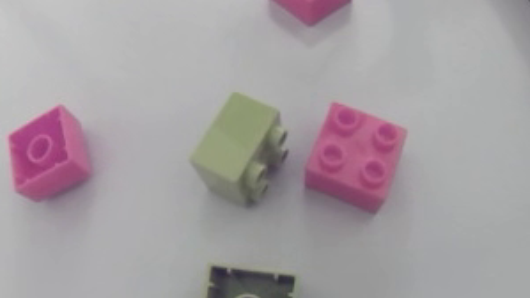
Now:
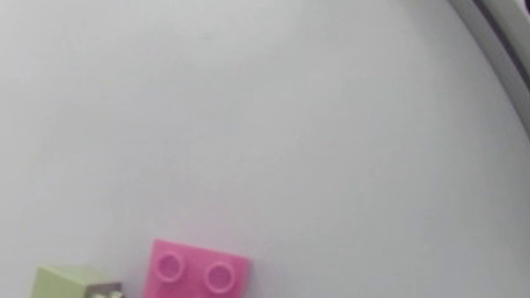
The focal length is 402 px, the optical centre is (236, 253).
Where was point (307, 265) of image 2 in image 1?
[441, 160]
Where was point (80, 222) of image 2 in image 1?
[253, 94]
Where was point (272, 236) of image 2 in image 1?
[415, 133]
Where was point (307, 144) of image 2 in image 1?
[443, 78]
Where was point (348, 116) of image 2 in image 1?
[471, 68]
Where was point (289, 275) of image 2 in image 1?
[427, 165]
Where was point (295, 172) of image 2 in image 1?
[433, 94]
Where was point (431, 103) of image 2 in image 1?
[529, 75]
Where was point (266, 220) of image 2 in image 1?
[411, 121]
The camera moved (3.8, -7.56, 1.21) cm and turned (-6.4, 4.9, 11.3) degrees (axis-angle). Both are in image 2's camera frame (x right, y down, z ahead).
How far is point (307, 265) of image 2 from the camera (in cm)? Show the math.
Match in image 1: (441, 160)
Lens distortion: too large to triangulate
Estimated depth ≈ 14.1 cm
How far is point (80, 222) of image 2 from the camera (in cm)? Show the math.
Match in image 1: (253, 94)
Lens distortion: too large to triangulate
Estimated depth ≈ 14.7 cm
